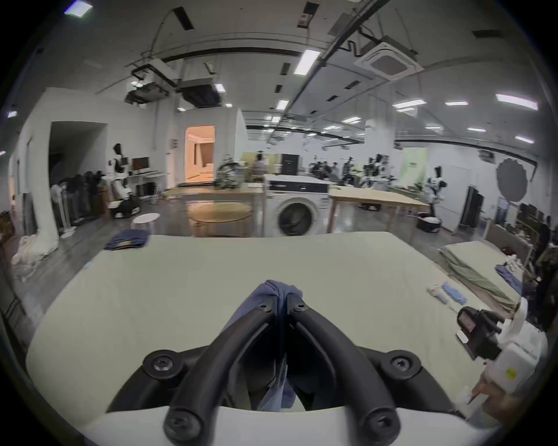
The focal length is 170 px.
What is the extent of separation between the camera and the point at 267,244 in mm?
916

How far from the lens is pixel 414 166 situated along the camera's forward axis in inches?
146.42

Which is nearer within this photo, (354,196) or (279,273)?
(279,273)

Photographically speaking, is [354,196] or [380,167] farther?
[380,167]

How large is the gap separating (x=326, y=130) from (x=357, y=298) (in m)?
8.821

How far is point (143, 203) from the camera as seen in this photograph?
3.609m

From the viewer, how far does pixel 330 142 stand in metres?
7.371

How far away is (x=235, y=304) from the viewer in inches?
19.47

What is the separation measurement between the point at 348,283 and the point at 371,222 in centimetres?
323.9

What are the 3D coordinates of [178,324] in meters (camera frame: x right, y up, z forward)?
(-0.299, -0.299, 0.372)

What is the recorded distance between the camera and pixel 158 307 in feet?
1.323

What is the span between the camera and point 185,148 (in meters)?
5.237

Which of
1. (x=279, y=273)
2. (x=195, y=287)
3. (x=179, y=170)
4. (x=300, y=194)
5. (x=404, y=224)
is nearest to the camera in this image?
(x=195, y=287)

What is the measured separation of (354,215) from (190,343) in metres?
4.073

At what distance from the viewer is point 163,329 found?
1.104 ft

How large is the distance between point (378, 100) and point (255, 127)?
578.6 cm

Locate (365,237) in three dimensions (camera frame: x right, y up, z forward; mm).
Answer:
(602, -96, 1056)

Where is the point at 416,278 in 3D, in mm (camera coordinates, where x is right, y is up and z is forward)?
(685, -278, 612)

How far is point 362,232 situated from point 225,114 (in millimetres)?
6241

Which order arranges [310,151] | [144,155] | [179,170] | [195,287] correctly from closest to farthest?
[195,287] < [144,155] < [179,170] < [310,151]

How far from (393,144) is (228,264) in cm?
765.4

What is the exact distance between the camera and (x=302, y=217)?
5.232 feet
